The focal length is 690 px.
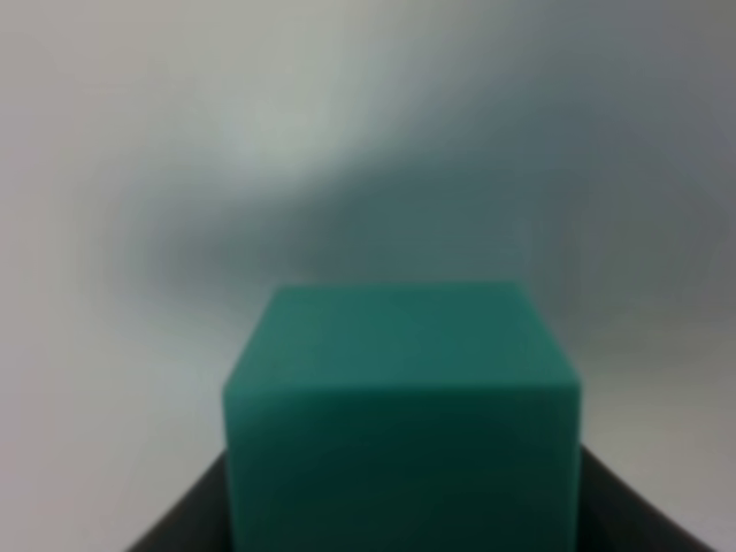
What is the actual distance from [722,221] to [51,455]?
0.167 metres

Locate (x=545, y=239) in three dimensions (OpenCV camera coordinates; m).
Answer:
(0.039, -0.009, 0.151)

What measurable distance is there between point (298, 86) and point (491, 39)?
0.134 ft

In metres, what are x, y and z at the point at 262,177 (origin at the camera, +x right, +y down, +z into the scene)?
(-0.023, -0.023, 0.152)

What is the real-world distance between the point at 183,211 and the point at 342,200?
0.036 meters

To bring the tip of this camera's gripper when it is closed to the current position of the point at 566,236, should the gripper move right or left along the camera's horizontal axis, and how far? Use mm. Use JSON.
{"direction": "right", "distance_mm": 39}

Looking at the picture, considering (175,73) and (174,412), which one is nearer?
(175,73)

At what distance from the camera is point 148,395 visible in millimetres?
170

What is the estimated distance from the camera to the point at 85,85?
0.491ft

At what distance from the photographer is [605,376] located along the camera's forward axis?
159mm

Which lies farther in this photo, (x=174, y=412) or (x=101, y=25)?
(x=174, y=412)

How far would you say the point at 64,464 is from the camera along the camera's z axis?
0.579 ft

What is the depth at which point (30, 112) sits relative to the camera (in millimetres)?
152

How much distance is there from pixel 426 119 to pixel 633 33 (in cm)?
4.3

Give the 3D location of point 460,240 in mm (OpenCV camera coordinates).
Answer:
(21, -9, 152)

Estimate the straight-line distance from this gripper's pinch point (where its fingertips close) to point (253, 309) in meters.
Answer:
0.056

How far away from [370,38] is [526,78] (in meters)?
0.033

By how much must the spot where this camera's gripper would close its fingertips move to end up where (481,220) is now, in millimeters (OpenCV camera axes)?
(20, -44, 31)

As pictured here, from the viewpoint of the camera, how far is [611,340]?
0.156 metres

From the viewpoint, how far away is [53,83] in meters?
0.150

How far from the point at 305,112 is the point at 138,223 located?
0.046 m

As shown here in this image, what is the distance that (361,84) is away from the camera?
0.476 ft

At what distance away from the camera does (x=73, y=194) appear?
0.157 meters
